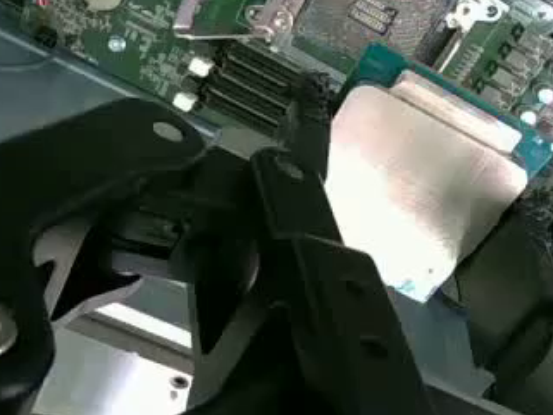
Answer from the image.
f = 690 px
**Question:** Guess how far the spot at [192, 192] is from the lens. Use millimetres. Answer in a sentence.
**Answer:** In this image, the depth of the spot at [192, 192] is roughly 104 millimetres.

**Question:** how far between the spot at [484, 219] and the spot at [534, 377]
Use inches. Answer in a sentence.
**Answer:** The direct distance between the spot at [484, 219] and the spot at [534, 377] works out to 1.8 inches.

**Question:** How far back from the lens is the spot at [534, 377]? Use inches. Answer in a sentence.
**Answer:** Along the camera's viewing axis, the spot at [534, 377] is 4.3 inches out.

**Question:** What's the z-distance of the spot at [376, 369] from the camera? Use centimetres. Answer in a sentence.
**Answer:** The range from the camera to the spot at [376, 369] is 7.3 centimetres.

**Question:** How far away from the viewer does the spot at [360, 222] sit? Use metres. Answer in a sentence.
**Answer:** The range from the camera to the spot at [360, 222] is 0.152 metres.

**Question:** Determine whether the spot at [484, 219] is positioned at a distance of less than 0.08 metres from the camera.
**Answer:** no

